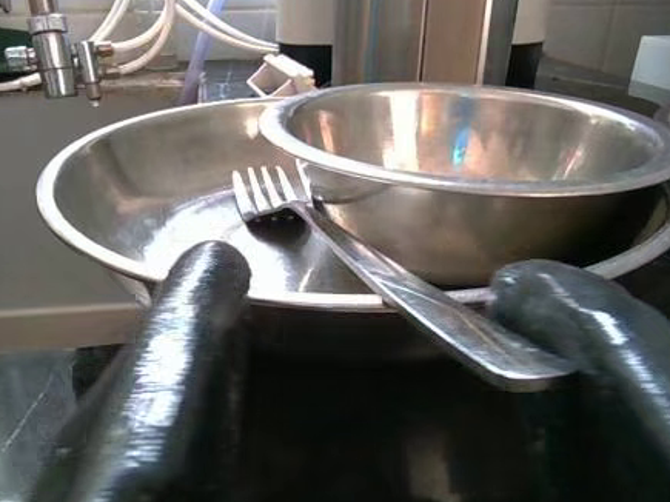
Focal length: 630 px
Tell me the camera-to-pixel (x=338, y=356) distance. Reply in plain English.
It's 13.5 cm away.

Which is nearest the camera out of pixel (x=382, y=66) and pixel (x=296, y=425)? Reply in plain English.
I'd say pixel (x=296, y=425).

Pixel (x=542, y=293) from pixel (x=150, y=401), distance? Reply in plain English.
It's about 5.3 cm.

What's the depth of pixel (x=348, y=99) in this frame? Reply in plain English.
Pixel (x=348, y=99) sits about 23.1 cm away.

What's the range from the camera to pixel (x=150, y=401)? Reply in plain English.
Maybe 5.9 cm.

